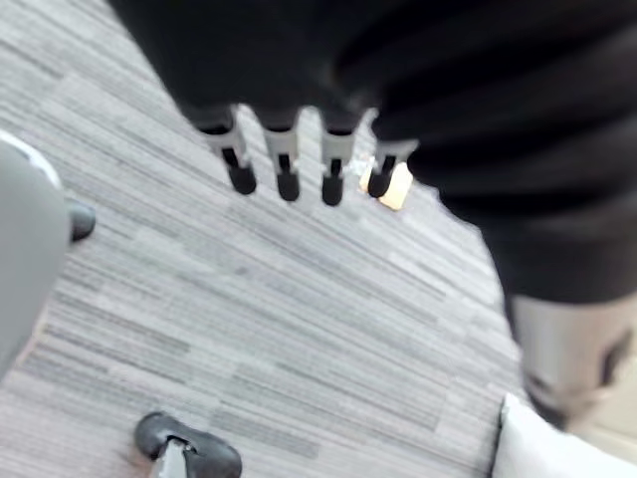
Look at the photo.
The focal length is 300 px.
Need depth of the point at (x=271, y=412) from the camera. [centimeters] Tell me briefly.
The camera is separated from the point at (x=271, y=412) by 57.6 centimeters.
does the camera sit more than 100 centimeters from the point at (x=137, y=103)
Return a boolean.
false
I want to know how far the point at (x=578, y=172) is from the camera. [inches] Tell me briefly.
The camera is separated from the point at (x=578, y=172) by 3.8 inches.
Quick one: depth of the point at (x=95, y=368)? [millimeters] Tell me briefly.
In camera coordinates, the point at (x=95, y=368) has a depth of 477 millimeters.
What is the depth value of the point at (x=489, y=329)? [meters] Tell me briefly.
Relative to the camera, the point at (x=489, y=329) sits at a depth of 0.784 meters.
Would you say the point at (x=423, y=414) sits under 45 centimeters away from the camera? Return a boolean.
false
